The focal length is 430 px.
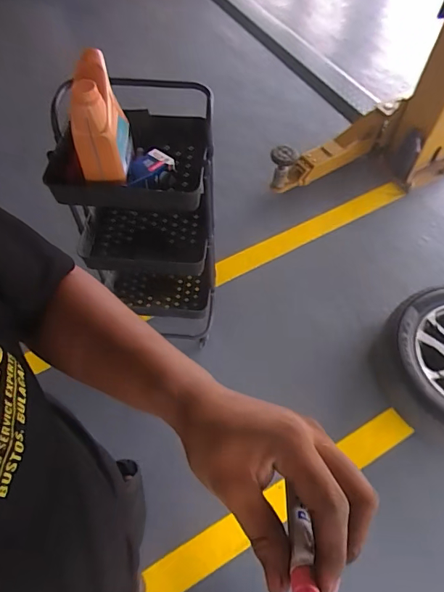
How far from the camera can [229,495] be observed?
0.263m

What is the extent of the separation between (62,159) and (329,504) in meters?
1.083

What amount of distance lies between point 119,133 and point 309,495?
0.966 m

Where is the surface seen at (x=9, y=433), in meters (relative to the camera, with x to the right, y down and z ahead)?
(-0.134, 0.087, 0.271)

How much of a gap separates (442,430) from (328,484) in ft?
4.154

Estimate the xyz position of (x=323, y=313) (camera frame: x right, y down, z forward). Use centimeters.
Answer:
(40.5, 6.8, 170.0)

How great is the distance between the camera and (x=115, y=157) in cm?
100.4

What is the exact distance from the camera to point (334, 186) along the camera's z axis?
6.226 feet

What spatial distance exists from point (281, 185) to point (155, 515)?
1.395m

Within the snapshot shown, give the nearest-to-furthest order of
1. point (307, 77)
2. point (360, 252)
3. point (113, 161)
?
point (113, 161), point (360, 252), point (307, 77)

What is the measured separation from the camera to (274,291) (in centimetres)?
175.1

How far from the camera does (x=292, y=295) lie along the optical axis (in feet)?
5.707

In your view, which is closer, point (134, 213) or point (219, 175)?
point (134, 213)

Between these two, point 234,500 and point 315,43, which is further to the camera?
point 315,43

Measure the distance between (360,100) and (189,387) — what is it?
2.257 m

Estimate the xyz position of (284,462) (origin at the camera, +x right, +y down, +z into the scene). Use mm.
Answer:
(36, 97, 249)

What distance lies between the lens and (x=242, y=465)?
0.860ft

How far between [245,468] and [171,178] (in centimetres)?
96.6

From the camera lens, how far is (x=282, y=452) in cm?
25.1

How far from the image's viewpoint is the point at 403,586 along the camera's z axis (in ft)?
5.704

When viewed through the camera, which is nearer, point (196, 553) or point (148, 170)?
point (148, 170)

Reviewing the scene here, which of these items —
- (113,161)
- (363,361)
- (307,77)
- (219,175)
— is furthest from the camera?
(307,77)

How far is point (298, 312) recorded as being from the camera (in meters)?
1.716
